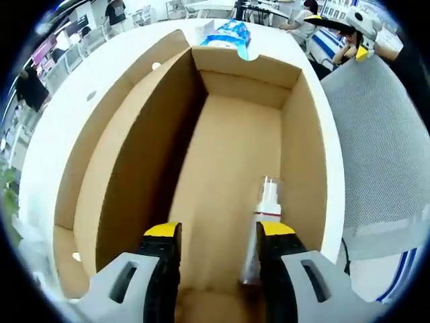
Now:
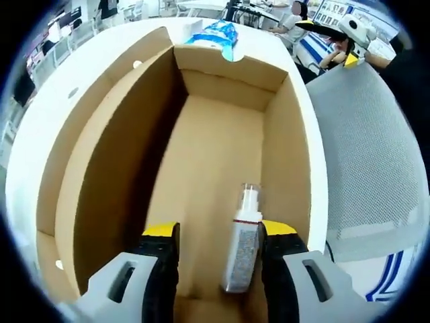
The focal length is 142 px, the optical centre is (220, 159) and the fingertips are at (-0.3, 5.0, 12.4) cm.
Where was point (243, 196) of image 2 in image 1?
[263, 188]
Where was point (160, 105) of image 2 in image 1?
[182, 105]
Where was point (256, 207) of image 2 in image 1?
[276, 199]
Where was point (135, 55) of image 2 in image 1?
[153, 57]
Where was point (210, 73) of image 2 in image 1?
[228, 73]
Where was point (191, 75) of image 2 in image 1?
[210, 75]
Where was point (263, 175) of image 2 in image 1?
[282, 169]
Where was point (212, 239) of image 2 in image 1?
[233, 232]
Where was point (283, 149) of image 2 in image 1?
[300, 143]
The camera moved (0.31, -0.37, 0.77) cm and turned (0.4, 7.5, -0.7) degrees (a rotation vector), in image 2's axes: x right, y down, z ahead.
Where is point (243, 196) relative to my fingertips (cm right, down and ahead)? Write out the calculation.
Same point in image 1: (263, 188)
Lens distortion: small
Corrected for the turn = (263, 188) rotated by (-0.4, -7.5, 0.7) degrees = (243, 189)
Shift in y = 189 - 196 = -7 px, too small to triangulate
Depth by eye: about 15.0 cm
Right of the camera = (x - centre x) * depth / focal length = (243 - 220) * 15.0 / 142 = 2.4 cm
Down from the camera = (y - centre y) * depth / focal length = (196 - 159) * 15.0 / 142 = 3.9 cm
From the fingertips = (right, down, depth) - fingertips = (2.4, 3.9, 15.0) - (-0.3, 5.0, 12.4) = (2.7, -1.1, 2.6) cm
Is that point where the fingertips would close? no
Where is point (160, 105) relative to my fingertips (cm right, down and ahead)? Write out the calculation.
Same point in image 1: (182, 105)
Lens distortion: too large to triangulate
Depth by eye: about 15.5 cm
Right of the camera: about -7.3 cm
Down from the camera: about -6.6 cm
From the fingertips = (right, down, depth) - fingertips = (-7.3, -6.6, 15.5) - (-0.3, 5.0, 12.4) = (-7.0, -11.6, 3.1) cm
Is that point where the fingertips would close? no
